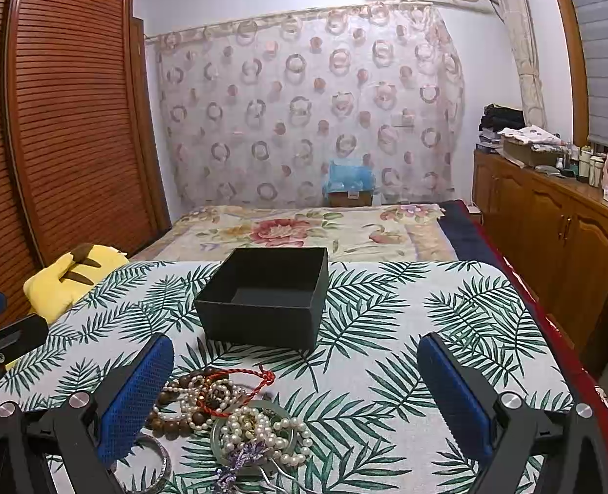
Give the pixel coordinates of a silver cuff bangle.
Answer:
[153,466]

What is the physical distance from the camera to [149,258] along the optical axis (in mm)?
1050

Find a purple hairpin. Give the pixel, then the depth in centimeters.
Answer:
(238, 463), 17.1 centimeters

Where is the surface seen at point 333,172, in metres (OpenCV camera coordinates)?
(0.221, -0.553, 2.171)

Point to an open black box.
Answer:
[266, 298]

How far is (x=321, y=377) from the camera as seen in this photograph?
0.27m

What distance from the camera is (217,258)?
114.3cm

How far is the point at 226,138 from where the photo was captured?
2145 millimetres

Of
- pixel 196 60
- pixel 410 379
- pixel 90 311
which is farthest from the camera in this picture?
pixel 196 60

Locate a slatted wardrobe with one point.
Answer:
(28, 119)

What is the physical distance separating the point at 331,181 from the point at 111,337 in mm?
1988

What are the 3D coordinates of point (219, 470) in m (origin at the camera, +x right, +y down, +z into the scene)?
(-0.063, 0.171, 0.177)

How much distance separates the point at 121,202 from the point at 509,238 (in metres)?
2.12

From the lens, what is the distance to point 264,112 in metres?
2.04

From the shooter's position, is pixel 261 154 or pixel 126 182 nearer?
pixel 126 182

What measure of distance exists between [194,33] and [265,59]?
2.125 feet

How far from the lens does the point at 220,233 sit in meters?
1.36

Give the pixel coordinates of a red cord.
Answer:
[242, 380]

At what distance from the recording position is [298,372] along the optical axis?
0.27 metres

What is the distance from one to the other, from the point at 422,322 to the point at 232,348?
8.47 inches

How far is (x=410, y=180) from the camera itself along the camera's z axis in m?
2.11

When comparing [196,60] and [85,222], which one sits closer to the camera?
[85,222]
